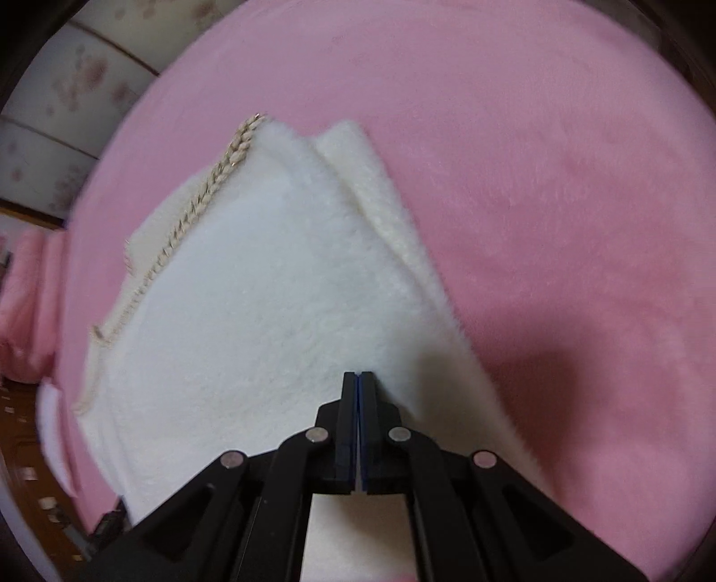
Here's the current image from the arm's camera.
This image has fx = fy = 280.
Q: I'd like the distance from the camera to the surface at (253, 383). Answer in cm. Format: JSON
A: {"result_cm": 13.8}
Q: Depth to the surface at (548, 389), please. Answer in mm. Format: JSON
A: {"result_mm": 94}
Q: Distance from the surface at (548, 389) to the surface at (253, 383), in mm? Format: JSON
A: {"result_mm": 146}
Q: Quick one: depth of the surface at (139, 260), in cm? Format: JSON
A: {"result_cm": 18.6}
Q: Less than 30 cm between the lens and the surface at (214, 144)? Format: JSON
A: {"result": true}
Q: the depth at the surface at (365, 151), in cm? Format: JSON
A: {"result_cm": 13.5}
